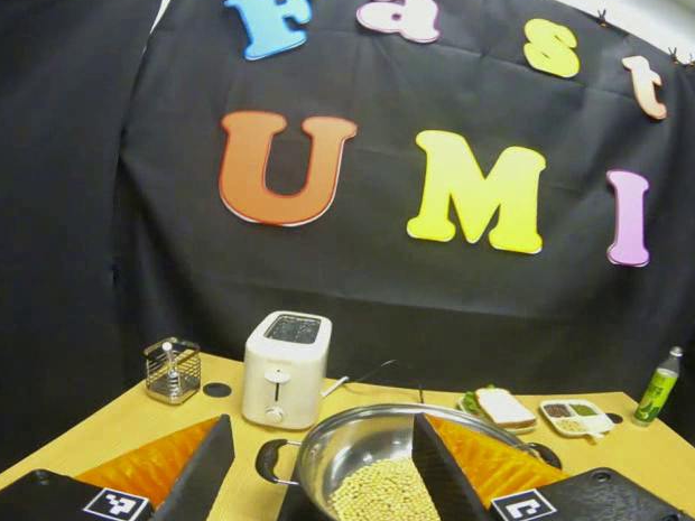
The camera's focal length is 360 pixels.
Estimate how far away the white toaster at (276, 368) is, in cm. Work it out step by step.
Actual size ≈ 11.9 cm
Edges: (243, 363), (324, 376)
Size in pixels = √((324 - 243)² + (376 - 363)²) = 82 px
Depth = focal length × actual size / size in pixels = 360 × 11.9 / 82 = 52.2 cm
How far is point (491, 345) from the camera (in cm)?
79.4
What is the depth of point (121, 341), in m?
0.754
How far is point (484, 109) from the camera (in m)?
0.763
